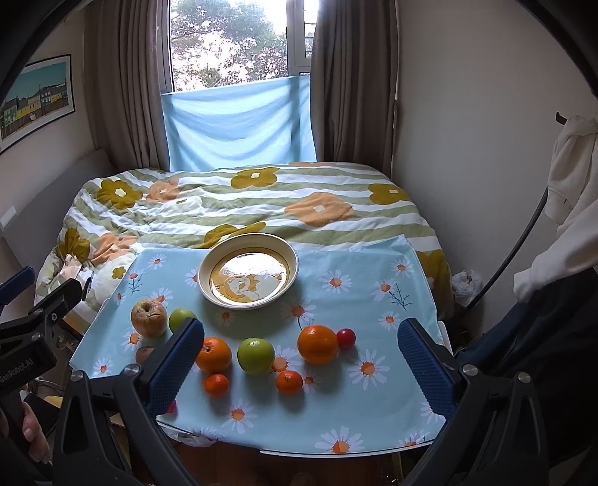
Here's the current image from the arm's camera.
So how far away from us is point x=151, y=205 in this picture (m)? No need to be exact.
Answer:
1.08m
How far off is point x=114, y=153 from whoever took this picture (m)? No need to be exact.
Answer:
1.17m
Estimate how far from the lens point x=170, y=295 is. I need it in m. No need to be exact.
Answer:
0.42m
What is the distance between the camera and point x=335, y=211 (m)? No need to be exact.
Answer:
0.93m
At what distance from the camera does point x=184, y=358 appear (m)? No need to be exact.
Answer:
0.09m
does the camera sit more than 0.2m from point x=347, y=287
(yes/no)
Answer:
Yes
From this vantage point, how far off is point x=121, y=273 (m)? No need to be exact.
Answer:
0.68m
